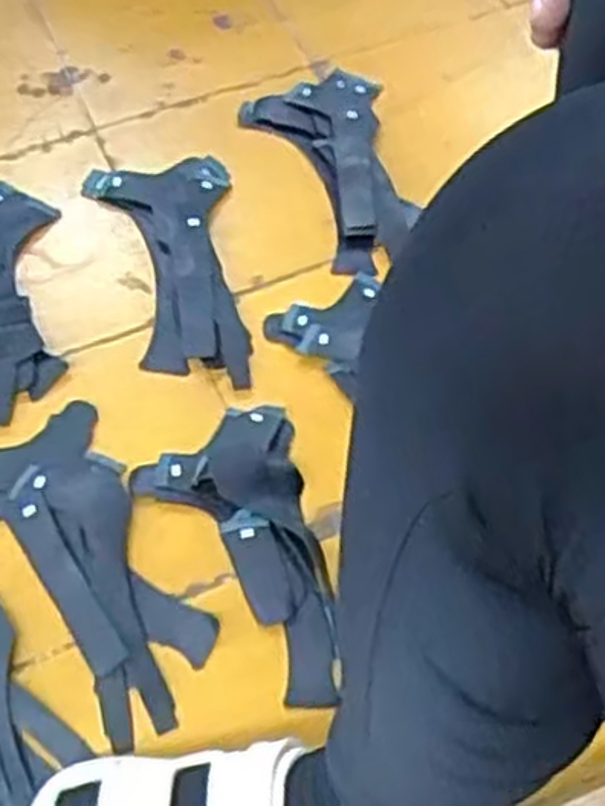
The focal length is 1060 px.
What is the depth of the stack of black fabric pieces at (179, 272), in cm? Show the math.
Edge pixels: (207, 156), (236, 389)
Actual span: about 17.9 cm
Apparent span = sqrt((236 - 207)^2 + (389 - 156)^2) = 235 px
Depth = focal length * actual span / apparent span = 1060 * 17.9 / 235 = 80.7 cm
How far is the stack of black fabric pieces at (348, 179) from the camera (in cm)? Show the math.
Edge pixels: (292, 87), (397, 252)
Actual span: about 16.0 cm
Apparent span = sqrt((397 - 292)^2 + (252 - 87)^2) = 196 px
Depth = focal length * actual span / apparent span = 1060 * 16.0 / 196 = 86.5 cm
